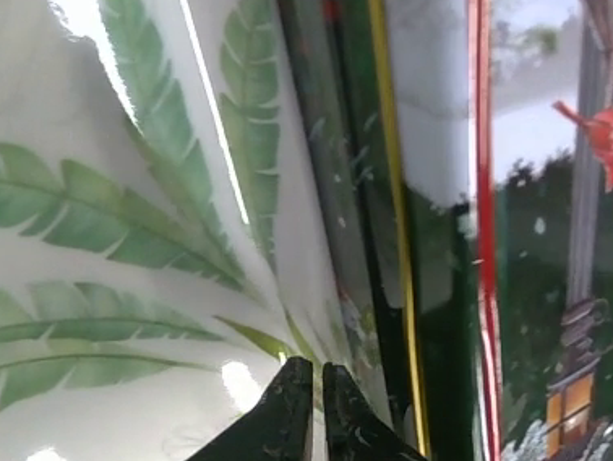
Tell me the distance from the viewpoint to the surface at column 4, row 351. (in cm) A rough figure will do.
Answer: That's 13 cm.
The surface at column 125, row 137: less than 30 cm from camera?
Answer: Yes
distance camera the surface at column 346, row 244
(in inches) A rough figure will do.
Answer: About 5 in.
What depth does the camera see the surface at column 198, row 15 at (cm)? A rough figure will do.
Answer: Maybe 12 cm.
